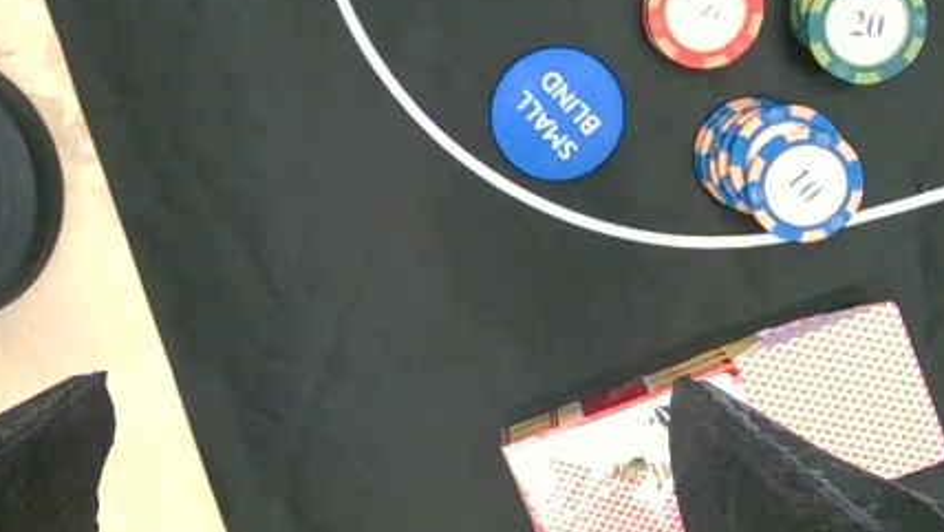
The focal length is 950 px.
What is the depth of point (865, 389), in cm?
34.2
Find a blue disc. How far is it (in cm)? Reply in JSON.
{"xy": [559, 109], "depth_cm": 34.9}
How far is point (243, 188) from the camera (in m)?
0.368
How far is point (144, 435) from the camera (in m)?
0.387
